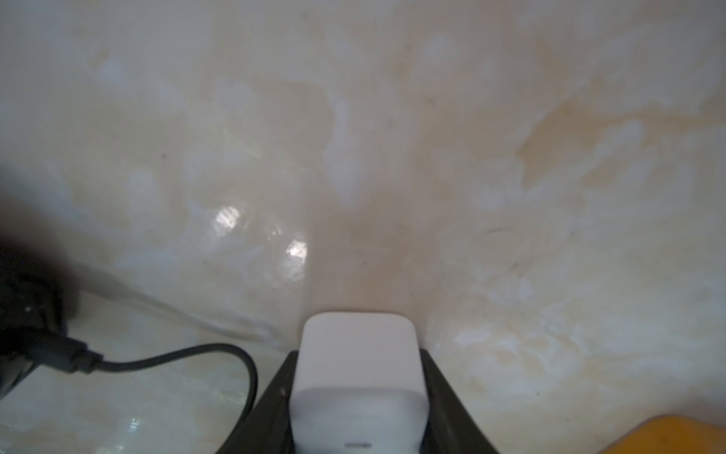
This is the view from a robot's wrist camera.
### What distance separates the spot at (137, 347) from the camera?
103 mm

### Is the spot at (337, 332) farther from the camera than the spot at (212, 393), or is it the other way around?
the spot at (212, 393)

### Range to the spot at (273, 226)?
76 mm

### Is the gap between the camera and the spot at (381, 362) smaller than 30 mm?
no

### How far does the spot at (76, 104) lie from the point of view of this shot?
63 mm

### From where this photo was taken, how far away is the spot at (471, 248)?
75 mm

### What's the spatial distance between the spot at (337, 332) and the spot at (137, 347)?
87 mm

